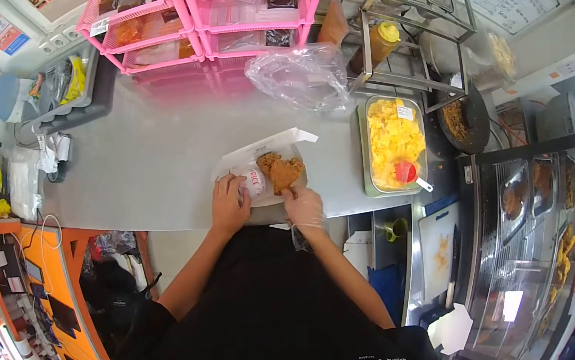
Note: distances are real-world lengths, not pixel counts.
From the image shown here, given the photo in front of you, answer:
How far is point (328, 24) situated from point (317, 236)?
0.56m

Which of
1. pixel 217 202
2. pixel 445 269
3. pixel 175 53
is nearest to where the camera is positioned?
pixel 217 202

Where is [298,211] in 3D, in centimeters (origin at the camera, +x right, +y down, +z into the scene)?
(2.3, 6.8, 49.5)

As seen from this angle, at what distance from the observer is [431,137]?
739mm

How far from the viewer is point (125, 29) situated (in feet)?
1.52

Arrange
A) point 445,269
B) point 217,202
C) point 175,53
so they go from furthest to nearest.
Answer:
1. point 445,269
2. point 175,53
3. point 217,202

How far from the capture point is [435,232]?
2.271ft

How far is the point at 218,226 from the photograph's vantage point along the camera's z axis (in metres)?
0.53

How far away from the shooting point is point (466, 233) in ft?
2.14

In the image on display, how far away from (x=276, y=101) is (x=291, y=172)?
235 millimetres

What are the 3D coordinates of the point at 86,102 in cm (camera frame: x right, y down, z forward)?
(-68.9, -25.0, 53.1)

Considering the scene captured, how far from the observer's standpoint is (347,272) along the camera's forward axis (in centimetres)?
42.3

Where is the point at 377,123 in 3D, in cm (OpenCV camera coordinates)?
(26.0, -16.0, 62.1)

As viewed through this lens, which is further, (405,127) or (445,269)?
(445,269)

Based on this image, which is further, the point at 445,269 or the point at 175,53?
the point at 445,269

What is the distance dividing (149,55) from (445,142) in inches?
44.74

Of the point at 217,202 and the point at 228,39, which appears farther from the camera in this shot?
the point at 228,39

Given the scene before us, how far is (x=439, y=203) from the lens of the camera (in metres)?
0.70

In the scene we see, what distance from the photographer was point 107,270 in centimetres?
105.5

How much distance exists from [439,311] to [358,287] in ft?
2.12

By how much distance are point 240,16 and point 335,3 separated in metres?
0.27

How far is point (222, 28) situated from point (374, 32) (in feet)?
1.32

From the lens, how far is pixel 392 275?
41.77 inches
